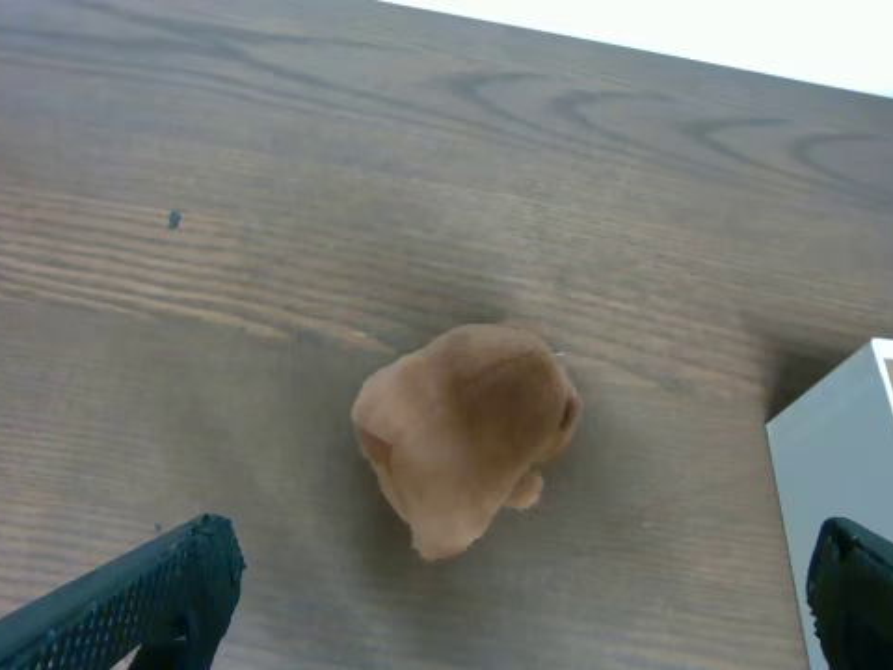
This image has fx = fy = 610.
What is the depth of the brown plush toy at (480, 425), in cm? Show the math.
Actual size ≈ 9.6 cm
Opposite edges: (380, 483), (566, 377)
Size in the image = √((566 - 380)² + (483 - 377)²) = 214 px
Depth = focal length × actual size / size in the image = 610 × 9.6 / 214 = 27.4 cm
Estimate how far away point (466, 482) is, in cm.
25.7
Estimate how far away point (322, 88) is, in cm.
46.0
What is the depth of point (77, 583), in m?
0.072
